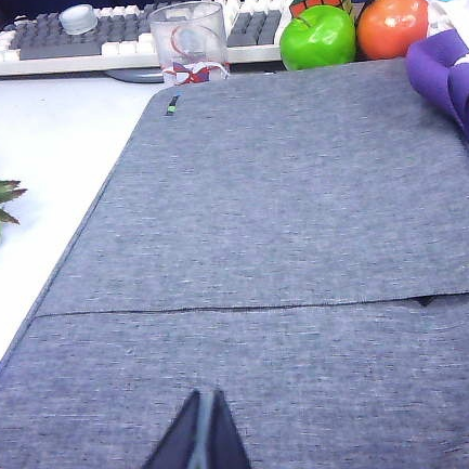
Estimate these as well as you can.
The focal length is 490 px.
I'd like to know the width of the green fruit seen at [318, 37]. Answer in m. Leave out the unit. 0.08
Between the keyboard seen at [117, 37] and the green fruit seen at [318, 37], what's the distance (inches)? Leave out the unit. 12
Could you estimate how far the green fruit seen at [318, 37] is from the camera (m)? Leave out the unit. 0.51
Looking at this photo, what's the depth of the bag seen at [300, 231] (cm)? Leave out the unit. 32
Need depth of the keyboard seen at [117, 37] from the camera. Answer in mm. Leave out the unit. 658
